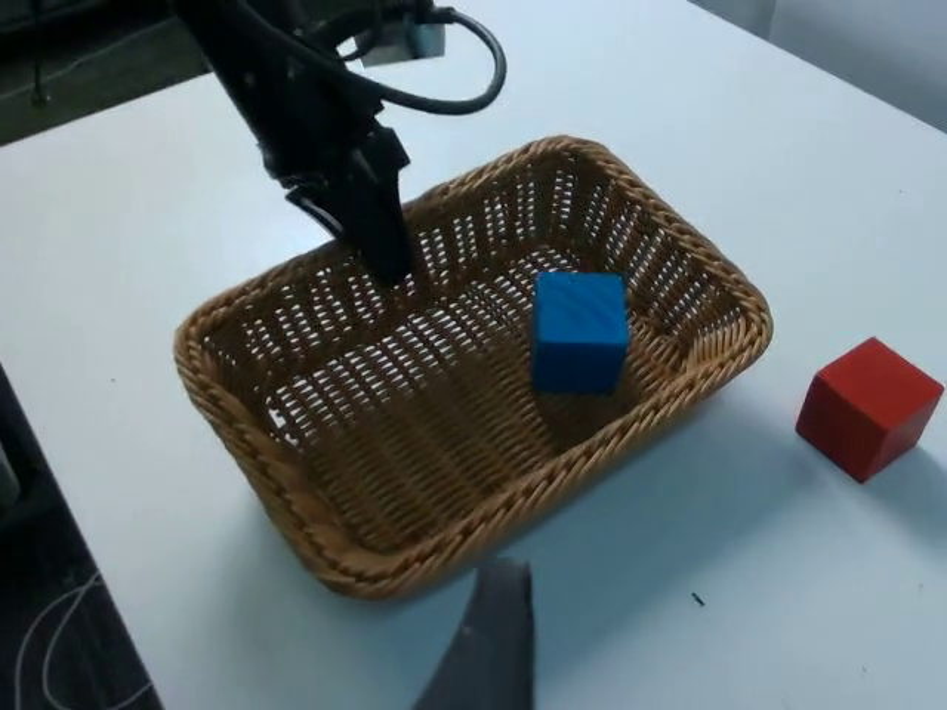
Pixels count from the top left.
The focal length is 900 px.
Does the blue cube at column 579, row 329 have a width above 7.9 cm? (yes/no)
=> No.
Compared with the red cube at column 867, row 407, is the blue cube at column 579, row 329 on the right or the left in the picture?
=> Left.
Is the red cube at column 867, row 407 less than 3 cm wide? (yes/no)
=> No.
